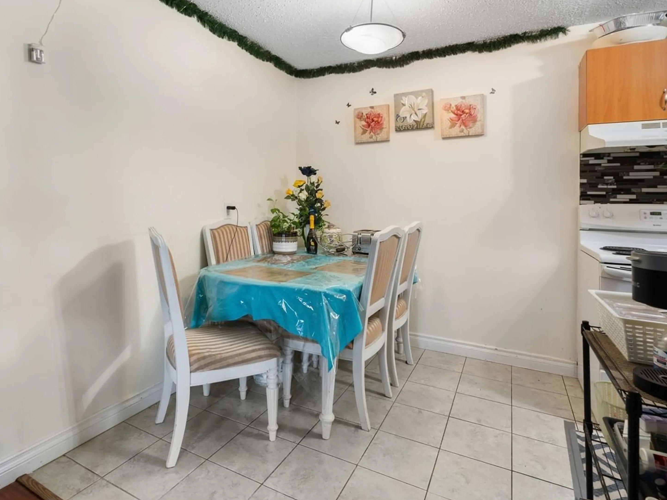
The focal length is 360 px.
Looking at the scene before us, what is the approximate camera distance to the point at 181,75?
2.19m

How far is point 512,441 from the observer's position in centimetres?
186

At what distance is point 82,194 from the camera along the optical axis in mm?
1673

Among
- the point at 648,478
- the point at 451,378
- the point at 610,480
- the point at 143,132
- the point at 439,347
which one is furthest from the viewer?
the point at 439,347

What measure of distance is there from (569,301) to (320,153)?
2313 mm

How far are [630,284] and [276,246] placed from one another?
2.11 m

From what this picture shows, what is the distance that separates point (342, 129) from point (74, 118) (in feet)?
7.01

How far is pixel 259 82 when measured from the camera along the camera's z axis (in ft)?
9.53

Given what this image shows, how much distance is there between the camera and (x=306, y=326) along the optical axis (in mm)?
1682

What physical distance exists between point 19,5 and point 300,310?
177cm

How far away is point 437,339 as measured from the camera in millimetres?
3018

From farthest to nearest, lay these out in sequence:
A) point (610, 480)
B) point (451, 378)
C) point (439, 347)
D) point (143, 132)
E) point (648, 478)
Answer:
point (439, 347) → point (451, 378) → point (143, 132) → point (610, 480) → point (648, 478)

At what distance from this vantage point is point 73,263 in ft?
5.41

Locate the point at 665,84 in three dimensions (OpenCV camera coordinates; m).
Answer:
(1.84, -0.93, 2.08)

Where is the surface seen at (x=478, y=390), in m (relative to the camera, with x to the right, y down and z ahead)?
(0.92, 0.90, 2.39)

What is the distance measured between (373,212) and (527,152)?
1228 mm

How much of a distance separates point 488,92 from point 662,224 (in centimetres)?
140

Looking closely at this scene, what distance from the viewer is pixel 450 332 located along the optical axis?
297 cm

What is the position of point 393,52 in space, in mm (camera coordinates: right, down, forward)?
(481, -1612, 2916)

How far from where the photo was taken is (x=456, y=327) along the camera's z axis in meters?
2.95

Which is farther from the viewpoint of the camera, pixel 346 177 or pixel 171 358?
pixel 346 177

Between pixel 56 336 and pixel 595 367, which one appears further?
pixel 595 367

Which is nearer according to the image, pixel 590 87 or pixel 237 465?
pixel 237 465
